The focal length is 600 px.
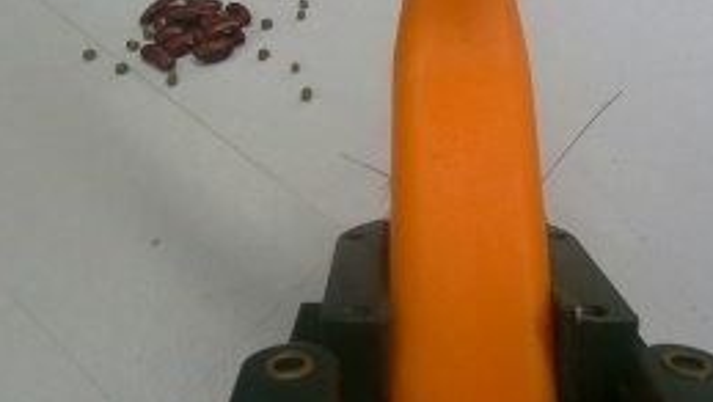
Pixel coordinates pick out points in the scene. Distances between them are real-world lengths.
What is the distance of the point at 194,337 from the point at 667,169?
191mm

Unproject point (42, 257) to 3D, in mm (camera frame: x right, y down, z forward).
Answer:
(-108, 20, 213)

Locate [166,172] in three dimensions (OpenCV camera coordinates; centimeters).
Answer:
(-7.1, -1.1, 23.3)

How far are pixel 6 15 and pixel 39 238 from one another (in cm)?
12.4

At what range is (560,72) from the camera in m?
0.264

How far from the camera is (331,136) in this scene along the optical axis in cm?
24.2

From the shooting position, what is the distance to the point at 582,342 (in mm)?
74

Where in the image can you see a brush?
(461, 155)

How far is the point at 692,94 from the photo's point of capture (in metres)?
0.257

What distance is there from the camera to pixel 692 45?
27.4cm

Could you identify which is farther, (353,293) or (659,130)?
(659,130)

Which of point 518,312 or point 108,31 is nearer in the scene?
point 518,312

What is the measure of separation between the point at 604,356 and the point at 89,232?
19.2 centimetres

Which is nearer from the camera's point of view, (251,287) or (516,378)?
(516,378)

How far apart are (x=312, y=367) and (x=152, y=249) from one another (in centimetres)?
15.7

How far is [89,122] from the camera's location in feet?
0.809

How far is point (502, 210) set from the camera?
0.287 feet

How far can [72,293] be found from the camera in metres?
0.205
